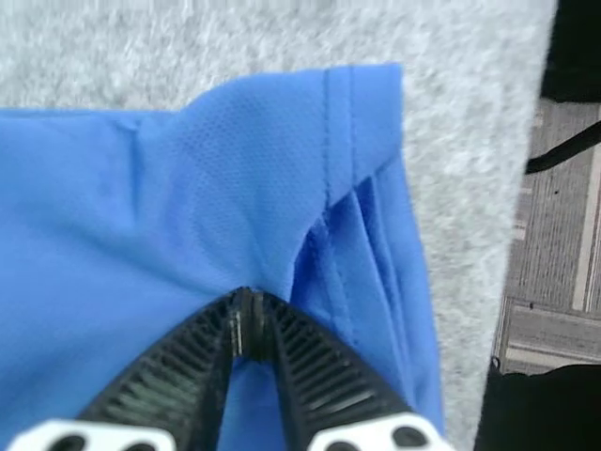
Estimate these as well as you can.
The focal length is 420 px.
camera range to the surface at (75,105) = 0.146m
straight-line distance the surface at (75,105) to the surface at (38,56) = 0.022m
depth at the surface at (193,191) = 0.130m
straight-line distance the surface at (423,194) to the surface at (298,399) = 0.086m
camera depth of the surface at (72,275) = 0.128m
